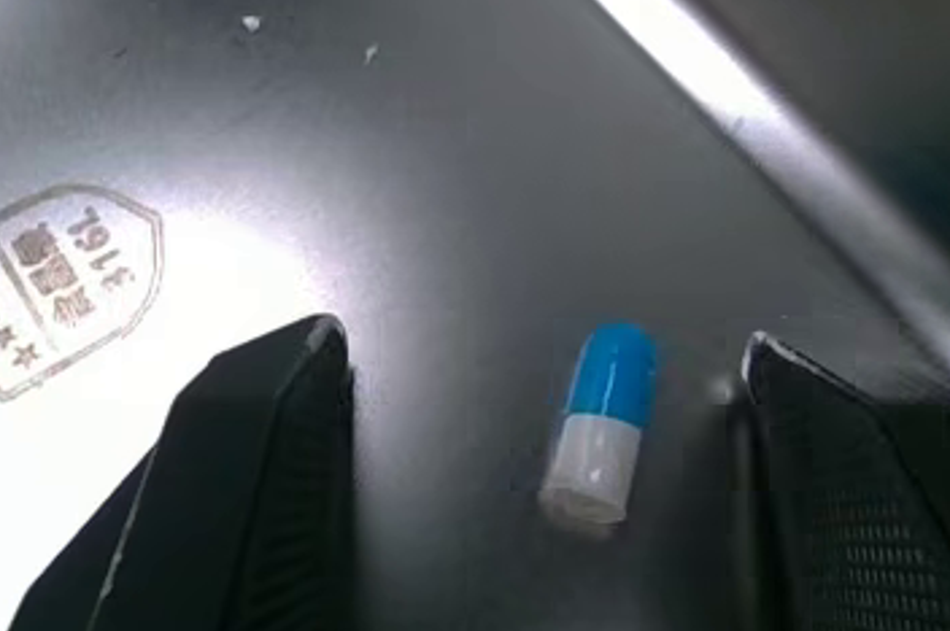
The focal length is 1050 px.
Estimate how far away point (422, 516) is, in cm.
10.0
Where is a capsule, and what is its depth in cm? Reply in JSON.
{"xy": [589, 475], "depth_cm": 10.1}
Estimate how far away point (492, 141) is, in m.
0.12
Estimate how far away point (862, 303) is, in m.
0.11
